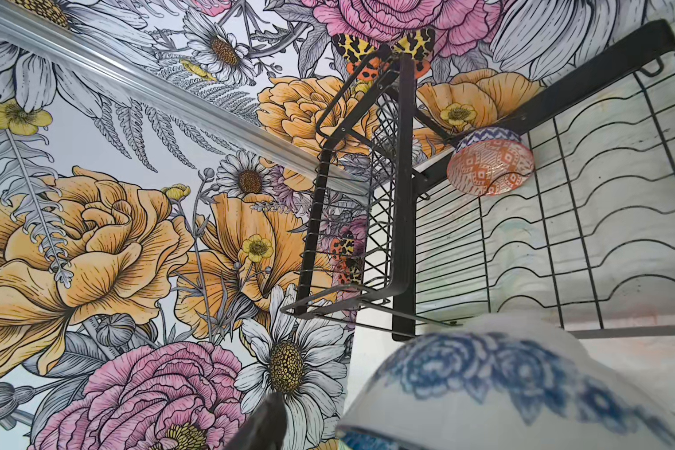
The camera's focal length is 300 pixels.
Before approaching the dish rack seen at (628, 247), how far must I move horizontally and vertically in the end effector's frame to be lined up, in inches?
right 10.2, then down 2.4
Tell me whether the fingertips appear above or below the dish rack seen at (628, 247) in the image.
below
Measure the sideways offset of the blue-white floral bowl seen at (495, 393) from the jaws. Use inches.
right 1.2
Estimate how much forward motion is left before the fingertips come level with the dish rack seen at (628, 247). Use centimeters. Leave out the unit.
21.2
